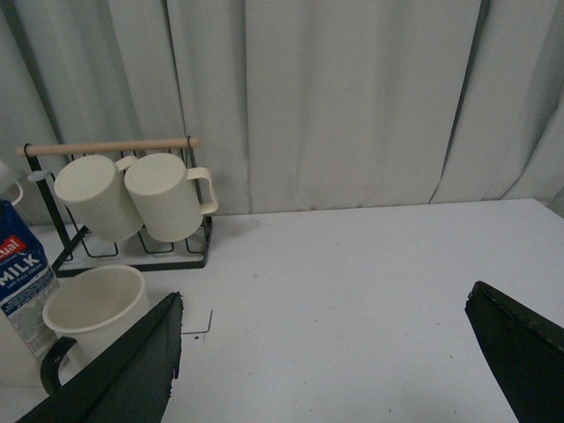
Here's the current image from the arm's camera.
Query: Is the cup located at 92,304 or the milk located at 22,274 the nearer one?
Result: the milk
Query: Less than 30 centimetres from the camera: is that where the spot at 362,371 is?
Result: no
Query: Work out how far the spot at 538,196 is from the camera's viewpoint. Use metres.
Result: 0.671 metres
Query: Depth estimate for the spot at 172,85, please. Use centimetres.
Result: 48.7 centimetres
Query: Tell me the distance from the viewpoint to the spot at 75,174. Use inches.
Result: 16.9 inches
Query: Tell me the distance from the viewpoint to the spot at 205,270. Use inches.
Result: 20.3 inches
